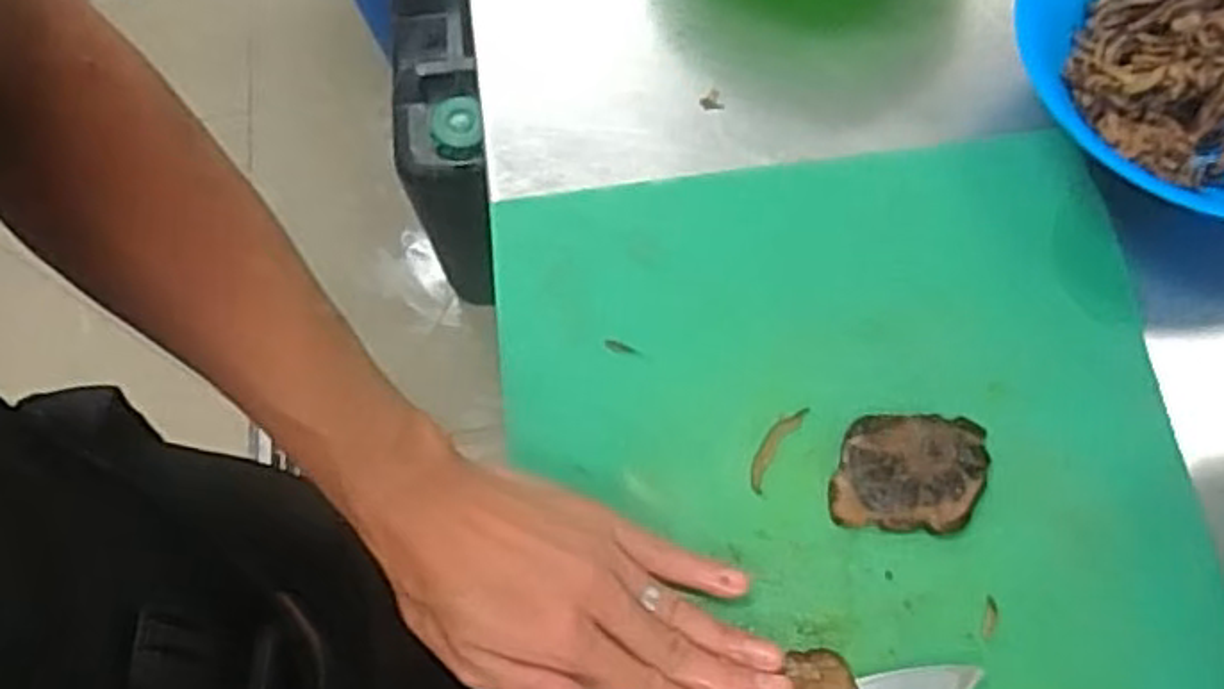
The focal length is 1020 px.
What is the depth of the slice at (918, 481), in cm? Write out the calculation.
Opposite edges: (830, 477), (988, 477)
Physical size ≈ 7.2 cm
Apparent size = 988 - 830 = 158 px
Depth = focal length × physical size / apparent size = 1020 × 7.2 / 158 = 46.5 cm
